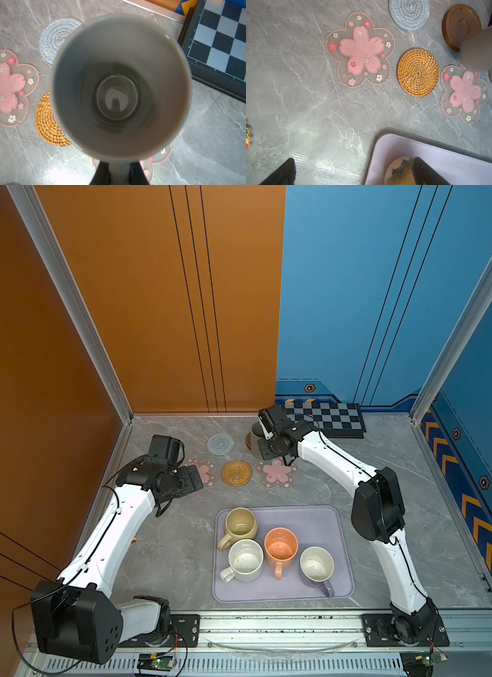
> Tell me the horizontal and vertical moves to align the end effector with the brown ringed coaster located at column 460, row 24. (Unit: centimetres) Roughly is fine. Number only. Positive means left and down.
-27, -10
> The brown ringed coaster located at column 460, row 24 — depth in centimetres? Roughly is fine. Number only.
30
